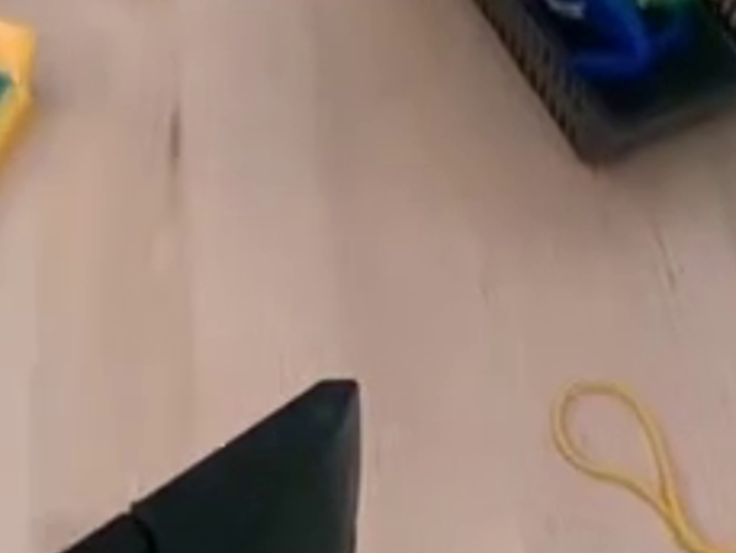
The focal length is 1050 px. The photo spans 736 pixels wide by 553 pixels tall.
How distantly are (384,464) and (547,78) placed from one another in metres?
0.144

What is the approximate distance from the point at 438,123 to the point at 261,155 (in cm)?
6.4

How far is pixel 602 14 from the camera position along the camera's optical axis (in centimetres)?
37.4

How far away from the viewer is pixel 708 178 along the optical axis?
0.372 m

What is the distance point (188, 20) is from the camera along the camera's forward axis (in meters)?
0.387

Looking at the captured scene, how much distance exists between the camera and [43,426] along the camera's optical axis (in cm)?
32.1

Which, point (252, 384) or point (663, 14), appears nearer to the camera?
point (252, 384)

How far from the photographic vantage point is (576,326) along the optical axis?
343mm

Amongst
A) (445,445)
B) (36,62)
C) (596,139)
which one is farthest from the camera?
(36,62)

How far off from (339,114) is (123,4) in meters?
0.090

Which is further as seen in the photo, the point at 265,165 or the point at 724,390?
the point at 265,165

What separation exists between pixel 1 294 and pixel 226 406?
7.9 centimetres

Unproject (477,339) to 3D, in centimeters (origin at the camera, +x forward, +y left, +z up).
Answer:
(33.9, -3.6, -2.0)

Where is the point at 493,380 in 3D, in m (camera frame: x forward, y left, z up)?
(0.334, -0.041, -0.033)

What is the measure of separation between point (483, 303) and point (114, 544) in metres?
0.278

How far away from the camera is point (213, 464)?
87 millimetres

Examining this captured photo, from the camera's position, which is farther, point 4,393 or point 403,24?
point 403,24

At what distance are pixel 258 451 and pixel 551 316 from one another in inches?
10.48

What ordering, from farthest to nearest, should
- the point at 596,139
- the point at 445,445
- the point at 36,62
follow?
the point at 36,62
the point at 596,139
the point at 445,445

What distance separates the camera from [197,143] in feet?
1.198

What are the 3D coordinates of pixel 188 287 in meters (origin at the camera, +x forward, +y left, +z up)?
(0.342, 0.056, -0.003)

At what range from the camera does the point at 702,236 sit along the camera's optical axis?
36.1 cm

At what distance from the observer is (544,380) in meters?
0.334
